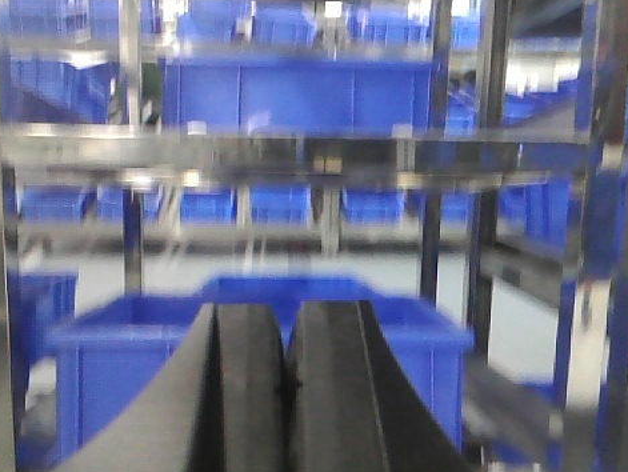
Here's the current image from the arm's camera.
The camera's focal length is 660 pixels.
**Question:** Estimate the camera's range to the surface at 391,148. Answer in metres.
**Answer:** 0.677 meters

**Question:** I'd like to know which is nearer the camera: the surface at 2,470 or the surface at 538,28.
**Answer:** the surface at 2,470

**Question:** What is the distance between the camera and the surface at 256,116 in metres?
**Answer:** 1.090 meters

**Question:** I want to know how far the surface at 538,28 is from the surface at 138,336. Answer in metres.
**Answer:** 0.823 meters

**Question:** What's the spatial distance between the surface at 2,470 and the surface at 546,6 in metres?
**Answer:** 0.995 meters

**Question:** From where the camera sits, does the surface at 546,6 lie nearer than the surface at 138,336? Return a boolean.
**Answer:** false

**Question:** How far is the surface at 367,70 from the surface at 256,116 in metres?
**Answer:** 0.201 meters

